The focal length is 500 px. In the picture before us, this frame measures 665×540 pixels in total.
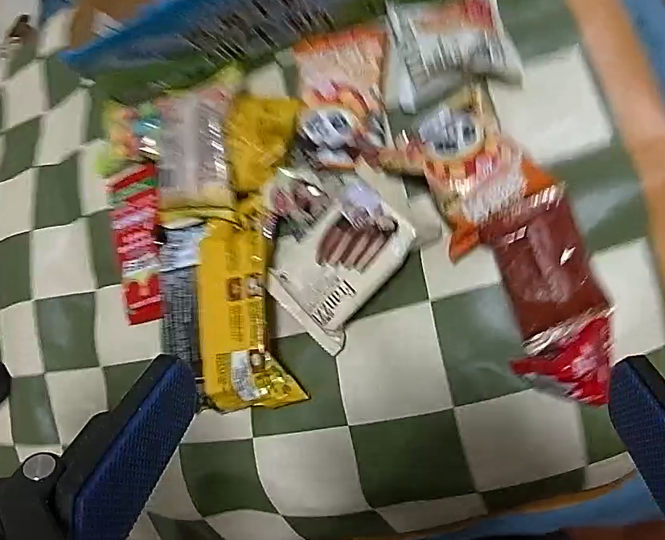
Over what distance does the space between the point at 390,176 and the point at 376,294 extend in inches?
3.32

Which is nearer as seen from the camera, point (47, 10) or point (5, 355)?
point (5, 355)

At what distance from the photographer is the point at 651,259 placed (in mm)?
279

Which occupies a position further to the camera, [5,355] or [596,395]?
[5,355]

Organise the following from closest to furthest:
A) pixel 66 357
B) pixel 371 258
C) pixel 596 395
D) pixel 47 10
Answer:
pixel 596 395 → pixel 371 258 → pixel 66 357 → pixel 47 10

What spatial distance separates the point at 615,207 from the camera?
288 millimetres

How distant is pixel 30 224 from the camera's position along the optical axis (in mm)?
466

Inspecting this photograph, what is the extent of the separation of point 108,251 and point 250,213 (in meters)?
0.166

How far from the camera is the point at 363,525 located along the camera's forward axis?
0.352m

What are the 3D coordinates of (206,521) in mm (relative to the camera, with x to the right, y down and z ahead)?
(-113, 215, 377)

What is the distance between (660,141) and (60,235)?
53.8 cm

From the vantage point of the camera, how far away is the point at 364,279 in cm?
33.8

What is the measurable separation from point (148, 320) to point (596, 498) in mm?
386

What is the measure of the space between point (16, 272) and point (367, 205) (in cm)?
39.1

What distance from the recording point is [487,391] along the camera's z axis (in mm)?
307

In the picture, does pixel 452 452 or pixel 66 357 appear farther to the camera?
pixel 66 357

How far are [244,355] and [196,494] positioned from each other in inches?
5.45

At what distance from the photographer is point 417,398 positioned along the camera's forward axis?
323 millimetres

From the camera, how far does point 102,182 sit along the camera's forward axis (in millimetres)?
448

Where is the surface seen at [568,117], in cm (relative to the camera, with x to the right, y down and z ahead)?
(16.1, -10.3, 30.2)

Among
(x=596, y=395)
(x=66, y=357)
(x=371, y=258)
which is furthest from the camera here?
(x=66, y=357)

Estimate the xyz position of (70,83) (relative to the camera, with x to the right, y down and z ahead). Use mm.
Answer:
(-310, -202, 486)

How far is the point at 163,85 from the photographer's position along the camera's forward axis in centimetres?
40.5
